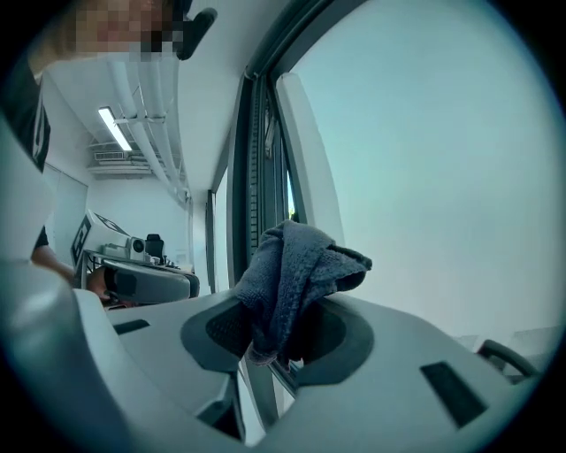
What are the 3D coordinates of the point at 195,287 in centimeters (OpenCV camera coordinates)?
(-8.2, 6.1, 10.7)

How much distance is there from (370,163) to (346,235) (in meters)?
0.150

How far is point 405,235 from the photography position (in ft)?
0.559

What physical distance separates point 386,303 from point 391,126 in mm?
318

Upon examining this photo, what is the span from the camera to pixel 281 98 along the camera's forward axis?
1.007 feet

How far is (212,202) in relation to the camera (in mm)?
1817

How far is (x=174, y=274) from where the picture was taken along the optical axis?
99mm

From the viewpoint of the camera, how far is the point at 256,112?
28.1cm

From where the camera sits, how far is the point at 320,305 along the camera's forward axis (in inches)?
2.69

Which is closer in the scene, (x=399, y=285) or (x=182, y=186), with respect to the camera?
(x=399, y=285)

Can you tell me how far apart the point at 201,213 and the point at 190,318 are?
9.397 ft

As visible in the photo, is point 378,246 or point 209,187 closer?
point 378,246

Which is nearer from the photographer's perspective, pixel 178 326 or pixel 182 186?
pixel 178 326

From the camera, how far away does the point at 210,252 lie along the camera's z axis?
206.9 centimetres

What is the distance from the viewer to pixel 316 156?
11.71 inches

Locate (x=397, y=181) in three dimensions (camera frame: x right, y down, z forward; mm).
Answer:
(183, -66, 170)

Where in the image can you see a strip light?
(111,128)

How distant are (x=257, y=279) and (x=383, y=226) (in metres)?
0.228
